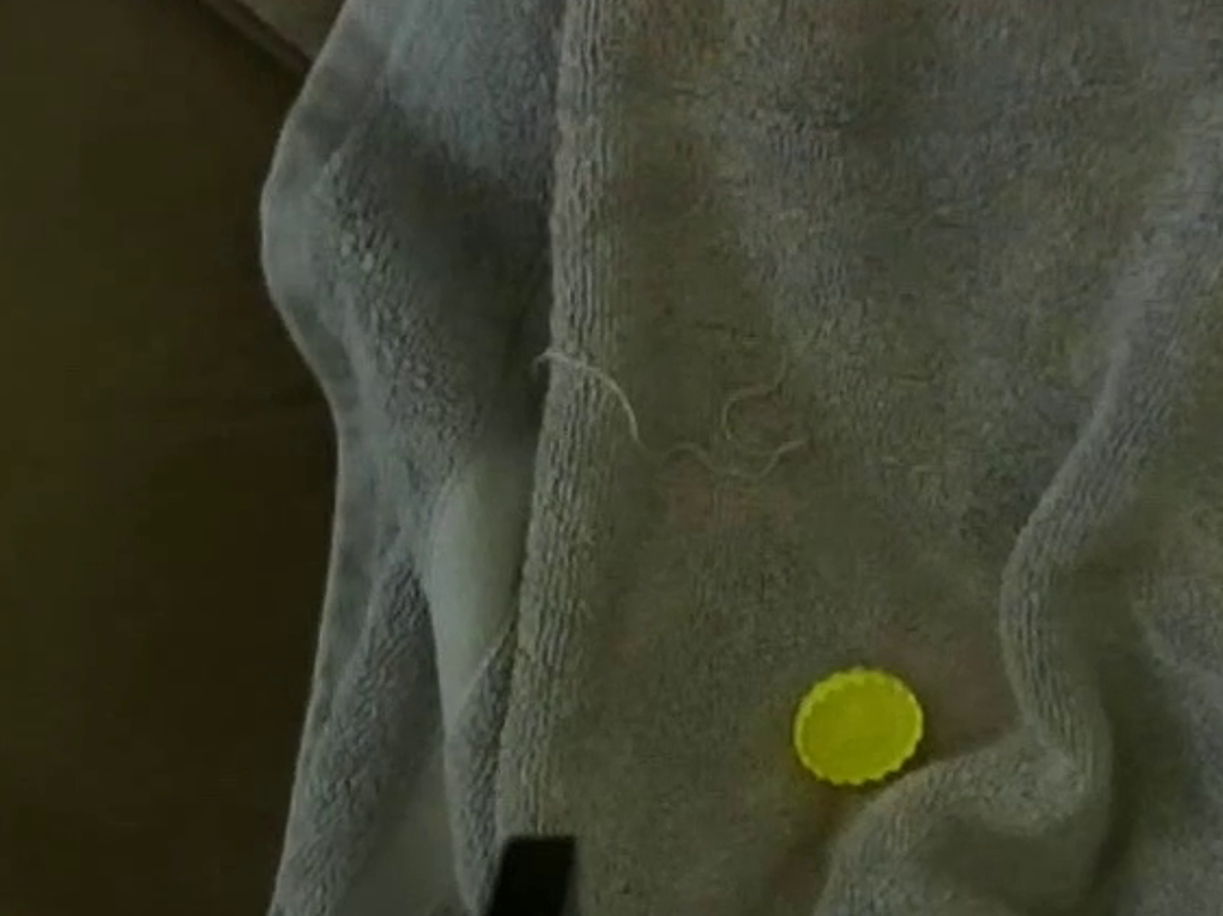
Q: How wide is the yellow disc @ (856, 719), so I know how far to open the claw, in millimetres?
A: 32
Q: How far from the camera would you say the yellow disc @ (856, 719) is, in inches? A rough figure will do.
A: 15
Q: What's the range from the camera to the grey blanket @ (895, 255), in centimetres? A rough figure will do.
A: 35
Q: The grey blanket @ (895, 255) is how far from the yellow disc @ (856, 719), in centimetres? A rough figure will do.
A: 11
